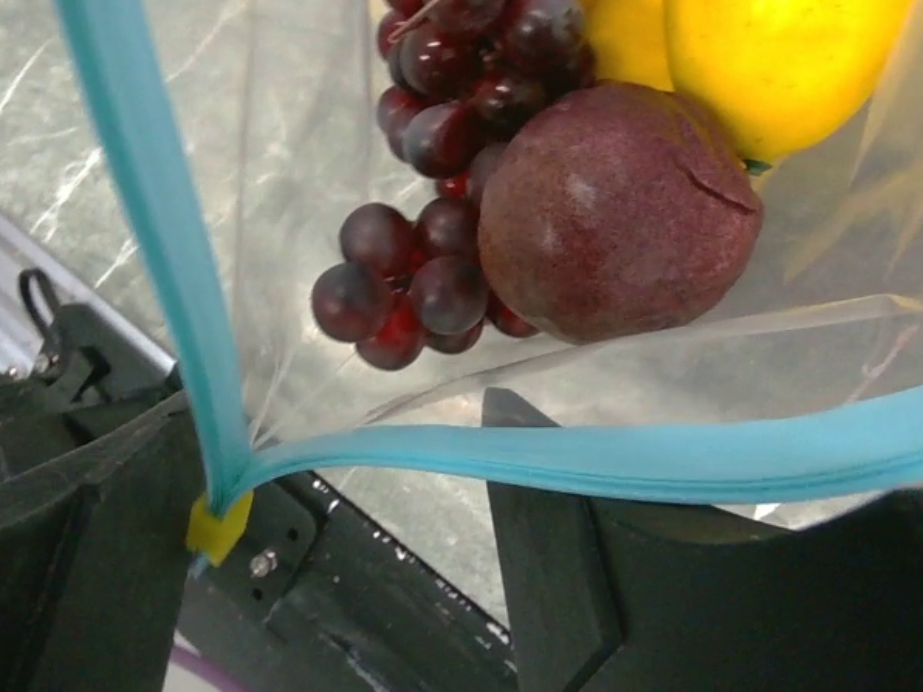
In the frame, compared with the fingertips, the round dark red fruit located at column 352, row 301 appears higher.
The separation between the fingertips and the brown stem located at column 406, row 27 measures 0.104 m.
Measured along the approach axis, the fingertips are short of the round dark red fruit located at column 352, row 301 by 0.039 m.
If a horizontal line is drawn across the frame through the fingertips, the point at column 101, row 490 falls below it.
